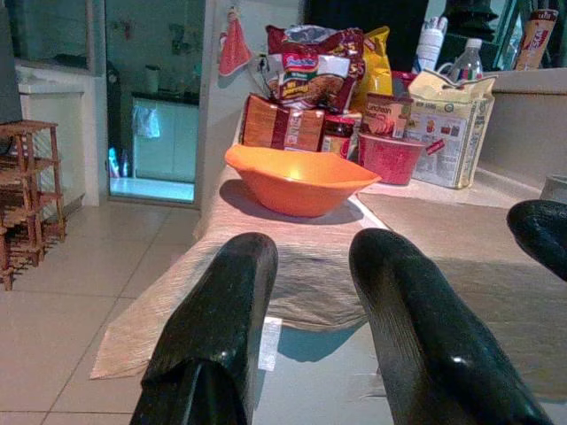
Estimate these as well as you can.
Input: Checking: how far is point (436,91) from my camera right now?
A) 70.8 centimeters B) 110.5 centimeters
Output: A
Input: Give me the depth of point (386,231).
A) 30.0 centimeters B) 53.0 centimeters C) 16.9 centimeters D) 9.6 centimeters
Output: D
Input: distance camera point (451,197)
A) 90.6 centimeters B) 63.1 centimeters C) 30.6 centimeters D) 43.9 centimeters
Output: B
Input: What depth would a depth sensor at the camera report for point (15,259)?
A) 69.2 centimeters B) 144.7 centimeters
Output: B
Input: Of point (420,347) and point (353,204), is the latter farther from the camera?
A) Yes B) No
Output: A
